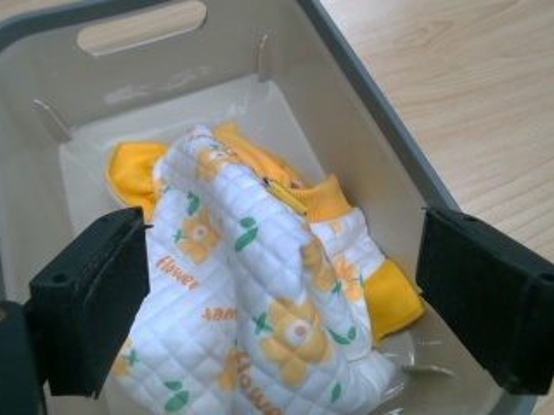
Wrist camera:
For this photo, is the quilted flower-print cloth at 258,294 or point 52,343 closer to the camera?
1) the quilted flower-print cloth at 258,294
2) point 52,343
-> 2)
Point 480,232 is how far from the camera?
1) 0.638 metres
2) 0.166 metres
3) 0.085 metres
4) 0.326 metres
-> 3)
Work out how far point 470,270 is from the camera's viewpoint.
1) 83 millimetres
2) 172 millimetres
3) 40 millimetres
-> 1)
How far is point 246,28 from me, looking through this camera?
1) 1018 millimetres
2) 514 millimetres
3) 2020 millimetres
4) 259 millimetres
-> 4)
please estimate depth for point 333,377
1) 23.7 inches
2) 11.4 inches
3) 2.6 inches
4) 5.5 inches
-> 4)
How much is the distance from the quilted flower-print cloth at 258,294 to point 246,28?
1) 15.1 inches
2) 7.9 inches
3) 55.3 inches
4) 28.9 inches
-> 2)
